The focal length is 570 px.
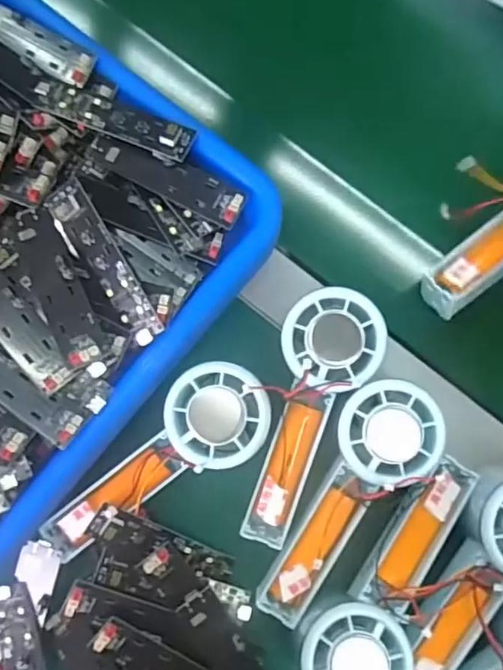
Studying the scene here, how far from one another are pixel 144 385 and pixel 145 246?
7.9 centimetres

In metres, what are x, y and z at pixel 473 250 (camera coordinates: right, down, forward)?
(0.139, -0.053, 0.360)

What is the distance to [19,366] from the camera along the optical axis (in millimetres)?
297

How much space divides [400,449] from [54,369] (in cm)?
19.0

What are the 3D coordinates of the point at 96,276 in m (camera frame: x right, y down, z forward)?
(-0.085, -0.032, 0.312)

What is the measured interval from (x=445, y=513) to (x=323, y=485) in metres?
0.072

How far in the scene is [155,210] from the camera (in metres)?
0.327

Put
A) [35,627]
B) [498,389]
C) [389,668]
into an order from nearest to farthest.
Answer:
1. [389,668]
2. [35,627]
3. [498,389]

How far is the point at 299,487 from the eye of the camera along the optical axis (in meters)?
0.334

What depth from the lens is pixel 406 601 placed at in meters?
0.315

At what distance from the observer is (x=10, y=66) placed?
0.335 meters

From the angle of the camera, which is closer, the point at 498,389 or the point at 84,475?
the point at 84,475

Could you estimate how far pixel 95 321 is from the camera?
0.975 feet

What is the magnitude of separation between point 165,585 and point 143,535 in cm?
3.2

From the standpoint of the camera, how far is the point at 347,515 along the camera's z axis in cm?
32.6

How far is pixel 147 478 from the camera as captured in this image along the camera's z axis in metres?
0.325

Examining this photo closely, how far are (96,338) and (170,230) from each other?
2.96 inches

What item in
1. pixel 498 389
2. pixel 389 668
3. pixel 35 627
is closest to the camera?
pixel 389 668

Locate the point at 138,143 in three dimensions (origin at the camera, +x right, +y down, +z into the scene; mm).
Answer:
(-64, -108, 324)

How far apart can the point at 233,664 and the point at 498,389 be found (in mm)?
334

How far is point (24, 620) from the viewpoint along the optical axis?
324 mm

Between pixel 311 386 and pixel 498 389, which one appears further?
pixel 498 389
